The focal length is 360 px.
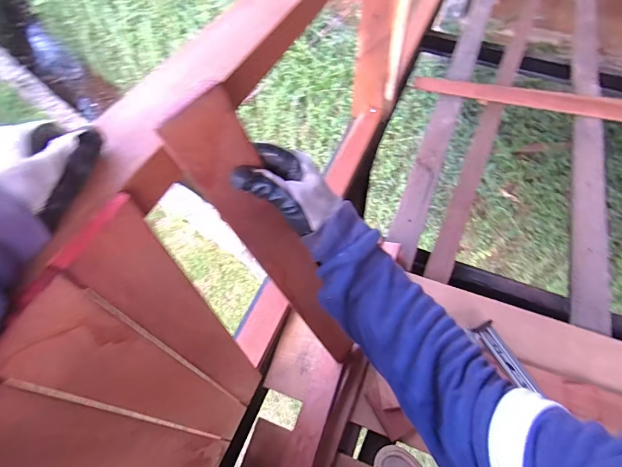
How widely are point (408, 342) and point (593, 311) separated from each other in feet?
2.68

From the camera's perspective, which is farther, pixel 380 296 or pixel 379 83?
pixel 379 83

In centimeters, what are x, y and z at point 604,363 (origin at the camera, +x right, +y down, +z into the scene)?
(69.1, 30.3, 78.2)

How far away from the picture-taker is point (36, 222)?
0.23m

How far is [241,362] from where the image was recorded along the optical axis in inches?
25.98

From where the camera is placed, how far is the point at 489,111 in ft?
4.55

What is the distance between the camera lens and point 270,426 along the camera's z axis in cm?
75.2

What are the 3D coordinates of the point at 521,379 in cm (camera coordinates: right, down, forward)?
(45.7, 31.5, 73.6)

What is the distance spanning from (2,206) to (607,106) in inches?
82.34

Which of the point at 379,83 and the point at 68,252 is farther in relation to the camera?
the point at 379,83

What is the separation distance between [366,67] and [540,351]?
0.98 m

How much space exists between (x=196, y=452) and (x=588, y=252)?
1.10 metres

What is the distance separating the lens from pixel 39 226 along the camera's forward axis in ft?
0.76

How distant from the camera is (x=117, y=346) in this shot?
321 mm

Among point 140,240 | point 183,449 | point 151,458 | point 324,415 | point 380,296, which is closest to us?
point 140,240

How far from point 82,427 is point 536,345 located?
35.95 inches

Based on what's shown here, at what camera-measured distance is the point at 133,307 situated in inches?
12.67

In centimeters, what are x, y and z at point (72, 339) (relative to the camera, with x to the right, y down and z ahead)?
(-17.1, 7.6, 27.3)

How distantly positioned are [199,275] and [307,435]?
40.4 cm

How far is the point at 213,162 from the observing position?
0.33 m

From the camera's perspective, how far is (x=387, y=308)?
1.212 feet

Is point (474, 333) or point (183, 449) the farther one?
point (474, 333)

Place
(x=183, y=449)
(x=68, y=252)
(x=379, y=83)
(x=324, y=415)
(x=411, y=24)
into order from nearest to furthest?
(x=68, y=252) → (x=183, y=449) → (x=324, y=415) → (x=379, y=83) → (x=411, y=24)
